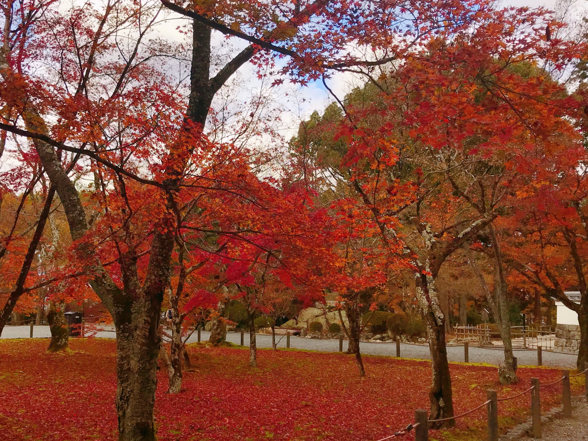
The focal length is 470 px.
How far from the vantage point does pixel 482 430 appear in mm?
8537

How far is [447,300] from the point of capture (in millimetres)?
27823

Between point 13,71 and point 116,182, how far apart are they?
6.48 feet

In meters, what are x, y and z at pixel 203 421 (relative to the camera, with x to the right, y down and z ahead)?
(-1.65, 3.65, 8.34)

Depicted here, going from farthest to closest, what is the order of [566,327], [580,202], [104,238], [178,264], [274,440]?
[566,327] > [580,202] > [178,264] > [274,440] > [104,238]

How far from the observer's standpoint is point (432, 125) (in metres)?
5.20

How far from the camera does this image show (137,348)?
208 inches

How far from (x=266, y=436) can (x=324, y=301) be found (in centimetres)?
1018

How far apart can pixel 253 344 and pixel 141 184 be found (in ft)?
31.8

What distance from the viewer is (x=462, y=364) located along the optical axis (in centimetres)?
1790

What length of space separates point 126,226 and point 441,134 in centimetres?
445

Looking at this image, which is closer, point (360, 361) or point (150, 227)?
point (150, 227)

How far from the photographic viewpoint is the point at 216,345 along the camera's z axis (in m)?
21.7

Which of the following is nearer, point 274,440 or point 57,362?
point 274,440

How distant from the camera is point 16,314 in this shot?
31.0 metres

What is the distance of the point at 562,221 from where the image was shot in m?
14.3

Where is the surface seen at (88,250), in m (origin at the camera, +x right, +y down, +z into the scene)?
(-2.49, 0.36, 5.55)

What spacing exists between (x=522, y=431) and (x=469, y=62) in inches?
273

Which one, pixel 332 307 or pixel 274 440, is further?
pixel 332 307

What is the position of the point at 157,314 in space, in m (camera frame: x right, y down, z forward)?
(-1.62, 1.11, 5.43)

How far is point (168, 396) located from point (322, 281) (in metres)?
4.51

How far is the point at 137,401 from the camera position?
522 cm

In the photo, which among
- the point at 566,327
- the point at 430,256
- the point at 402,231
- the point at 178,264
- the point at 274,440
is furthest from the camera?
the point at 566,327
